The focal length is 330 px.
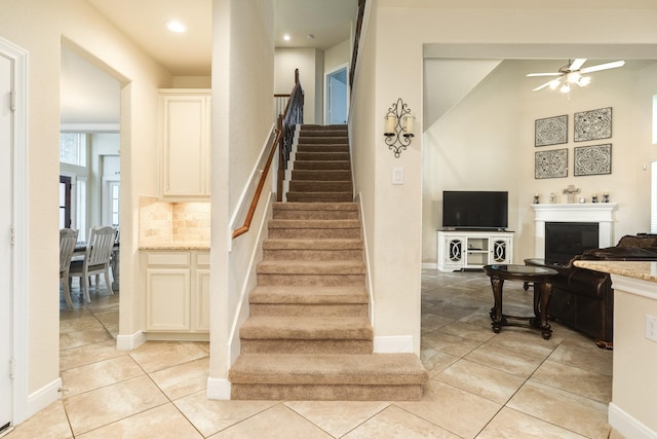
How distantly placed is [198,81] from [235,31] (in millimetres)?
1640

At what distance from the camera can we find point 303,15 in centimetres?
729

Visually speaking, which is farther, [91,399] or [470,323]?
[470,323]

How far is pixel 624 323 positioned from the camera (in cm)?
178

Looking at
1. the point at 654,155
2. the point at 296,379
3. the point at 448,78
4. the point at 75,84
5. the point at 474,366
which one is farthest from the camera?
the point at 654,155

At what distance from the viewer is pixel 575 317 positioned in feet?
11.0

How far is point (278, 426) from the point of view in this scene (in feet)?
6.08

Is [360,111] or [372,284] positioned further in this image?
[360,111]

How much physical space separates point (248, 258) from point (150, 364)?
1.14 m

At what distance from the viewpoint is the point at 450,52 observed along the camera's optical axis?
2580 millimetres

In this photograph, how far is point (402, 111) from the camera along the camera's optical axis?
244cm

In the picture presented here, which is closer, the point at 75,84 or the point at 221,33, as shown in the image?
the point at 221,33

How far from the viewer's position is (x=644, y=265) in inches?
71.9

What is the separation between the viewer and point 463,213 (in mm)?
7215

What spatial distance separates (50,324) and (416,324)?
250 centimetres

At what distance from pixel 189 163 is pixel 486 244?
6.42 metres

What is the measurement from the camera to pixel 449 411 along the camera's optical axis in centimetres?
200

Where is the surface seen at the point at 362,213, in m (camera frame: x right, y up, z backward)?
(0.36, 0.06, -3.40)

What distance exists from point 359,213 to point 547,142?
5626 millimetres

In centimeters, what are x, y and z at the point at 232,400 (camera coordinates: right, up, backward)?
(-62, -117, -212)

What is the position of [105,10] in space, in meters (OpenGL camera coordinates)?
(-1.73, 1.61, -2.53)

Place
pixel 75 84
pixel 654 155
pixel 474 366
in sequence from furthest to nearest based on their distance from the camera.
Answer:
pixel 654 155 → pixel 75 84 → pixel 474 366

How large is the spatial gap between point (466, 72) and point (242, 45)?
2197mm
